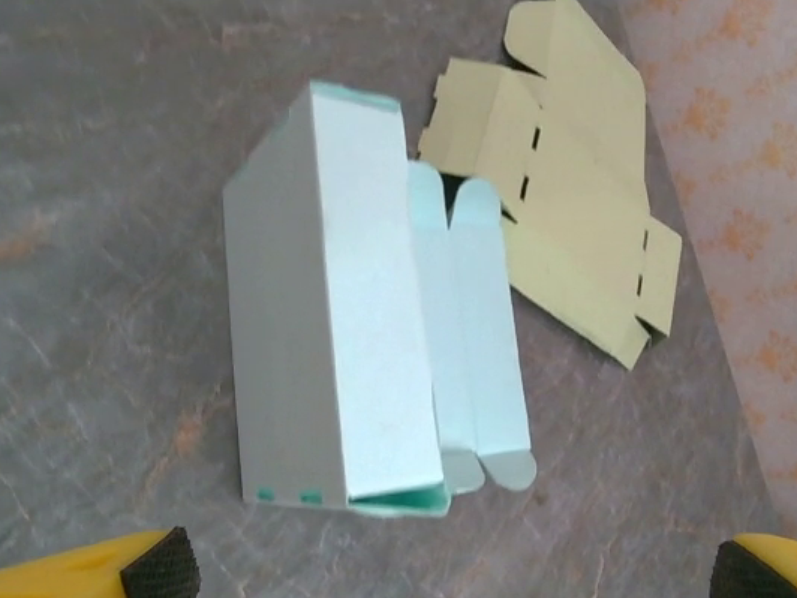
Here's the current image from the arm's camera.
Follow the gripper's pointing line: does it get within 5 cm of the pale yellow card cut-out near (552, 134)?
no

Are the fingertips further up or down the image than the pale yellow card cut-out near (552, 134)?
down

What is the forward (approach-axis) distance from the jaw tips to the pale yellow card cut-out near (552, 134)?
39.3 cm

